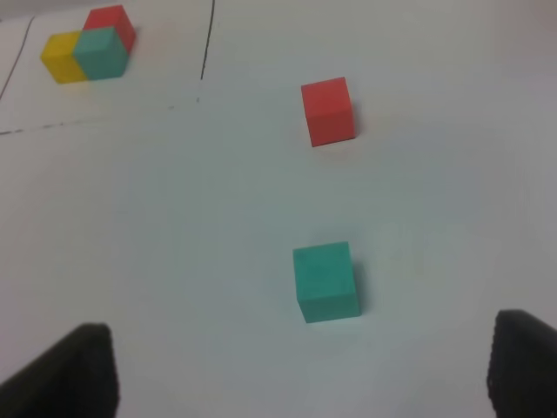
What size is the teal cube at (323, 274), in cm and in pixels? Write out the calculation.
True size ≈ 5.1 cm
Edges: (319, 246), (331, 319)
Size in pixels = √((331 - 319)² + (319 - 246)²) = 74 px
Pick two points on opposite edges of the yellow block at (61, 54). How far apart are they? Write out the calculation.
True size ≈ 5.2 cm
Edges: (59, 34), (66, 82)
Size in pixels = √((66 - 59)² + (82 - 34)²) = 49 px
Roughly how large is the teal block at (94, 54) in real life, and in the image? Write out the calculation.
True size ≈ 5.6 cm
Edges: (74, 56), (125, 51)
Size in pixels = √((125 - 74)² + (56 - 51)²) = 51 px
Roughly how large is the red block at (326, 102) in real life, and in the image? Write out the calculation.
True size ≈ 5.5 cm
Edges: (322, 81), (335, 141)
Size in pixels = √((335 - 322)² + (141 - 81)²) = 61 px
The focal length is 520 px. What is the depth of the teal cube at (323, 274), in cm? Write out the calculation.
Depth = focal length · true size / size in pixels = 520 · 5.1 / 74 = 35.8 cm
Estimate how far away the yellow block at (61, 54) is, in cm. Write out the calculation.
Depth = focal length · true size / size in pixels = 520 · 5.2 / 49 = 55.2 cm
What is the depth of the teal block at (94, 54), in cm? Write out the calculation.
Depth = focal length · true size / size in pixels = 520 · 5.6 / 51 = 57.1 cm
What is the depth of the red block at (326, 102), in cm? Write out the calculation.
Depth = focal length · true size / size in pixels = 520 · 5.5 / 61 = 46.9 cm
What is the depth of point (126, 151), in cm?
51.3
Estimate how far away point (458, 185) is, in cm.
42.0
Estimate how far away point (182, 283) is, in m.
0.408
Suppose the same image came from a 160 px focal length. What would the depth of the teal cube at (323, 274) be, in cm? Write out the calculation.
Depth = focal length · true size / size in pixels = 160 · 5.1 / 74 = 11.0 cm
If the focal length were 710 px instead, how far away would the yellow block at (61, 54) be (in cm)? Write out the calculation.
Depth = focal length · true size / size in pixels = 710 · 5.2 / 49 = 75.3 cm
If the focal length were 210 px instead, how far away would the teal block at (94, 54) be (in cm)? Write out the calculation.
Depth = focal length · true size / size in pixels = 210 · 5.6 / 51 = 23.1 cm
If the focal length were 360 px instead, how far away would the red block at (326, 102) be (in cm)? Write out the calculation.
Depth = focal length · true size / size in pixels = 360 · 5.5 / 61 = 32.5 cm
